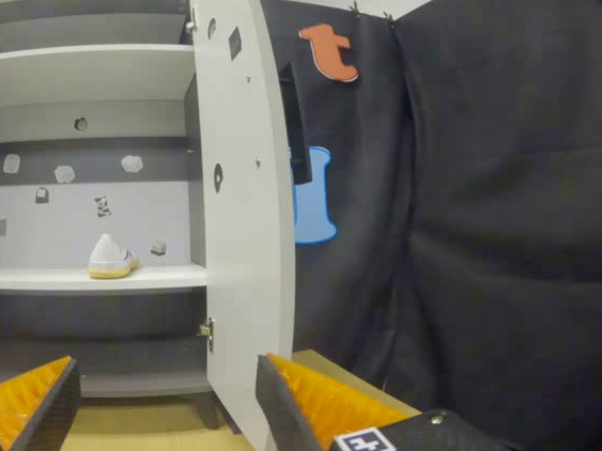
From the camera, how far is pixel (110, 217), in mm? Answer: 683
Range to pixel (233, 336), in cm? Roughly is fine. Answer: 38
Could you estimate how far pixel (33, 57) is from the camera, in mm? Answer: 385
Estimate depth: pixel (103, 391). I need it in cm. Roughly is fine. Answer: 38
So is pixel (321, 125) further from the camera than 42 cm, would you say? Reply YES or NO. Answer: YES.
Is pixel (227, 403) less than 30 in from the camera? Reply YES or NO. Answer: YES.
